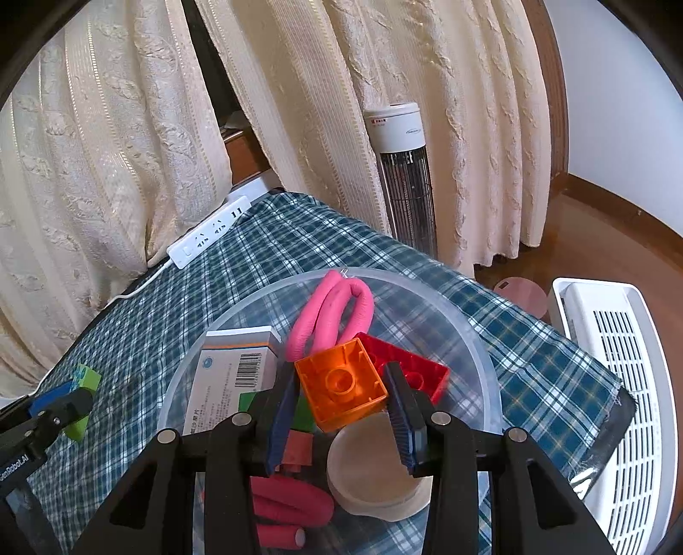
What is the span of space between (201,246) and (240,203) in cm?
11.0

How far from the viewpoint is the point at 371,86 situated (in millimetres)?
436

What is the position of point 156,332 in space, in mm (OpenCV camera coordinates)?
(-259, 45, 296)

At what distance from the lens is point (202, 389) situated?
0.163 metres

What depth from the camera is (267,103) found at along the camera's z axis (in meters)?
0.413

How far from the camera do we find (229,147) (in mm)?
452

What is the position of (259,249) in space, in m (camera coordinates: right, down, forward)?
(-0.117, -0.071, 0.354)

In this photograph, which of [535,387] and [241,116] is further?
[241,116]

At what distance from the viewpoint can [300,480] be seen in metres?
0.113

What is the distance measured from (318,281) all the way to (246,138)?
45.8 centimetres

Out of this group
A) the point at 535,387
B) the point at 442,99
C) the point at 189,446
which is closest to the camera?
the point at 189,446

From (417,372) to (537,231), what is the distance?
4.464ft

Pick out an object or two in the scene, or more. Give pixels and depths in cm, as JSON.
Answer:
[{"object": "bowl", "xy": [478, 342], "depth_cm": 13.0}]

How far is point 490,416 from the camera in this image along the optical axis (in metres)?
0.100

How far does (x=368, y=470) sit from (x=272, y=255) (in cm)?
28.1

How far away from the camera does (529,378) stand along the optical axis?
0.126 m

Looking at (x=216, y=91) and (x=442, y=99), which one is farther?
(x=442, y=99)

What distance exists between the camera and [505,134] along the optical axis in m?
0.698
